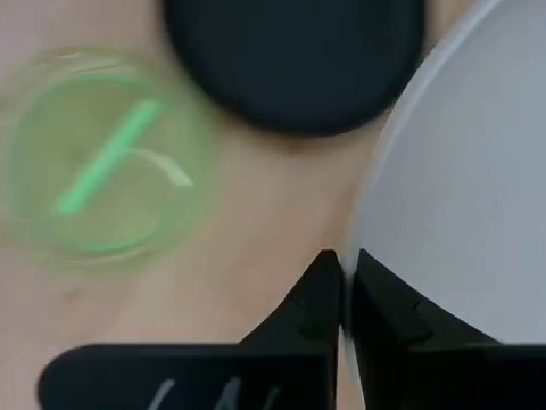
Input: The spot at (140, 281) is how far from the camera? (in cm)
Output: 25.2 centimeters
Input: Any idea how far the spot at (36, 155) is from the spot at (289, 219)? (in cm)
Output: 17.2 centimeters
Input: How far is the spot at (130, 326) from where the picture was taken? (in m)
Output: 0.249 meters
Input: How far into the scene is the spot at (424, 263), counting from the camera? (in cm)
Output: 11.0 centimeters
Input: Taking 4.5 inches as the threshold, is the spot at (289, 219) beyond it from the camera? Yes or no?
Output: yes
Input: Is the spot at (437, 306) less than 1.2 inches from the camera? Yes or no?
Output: no
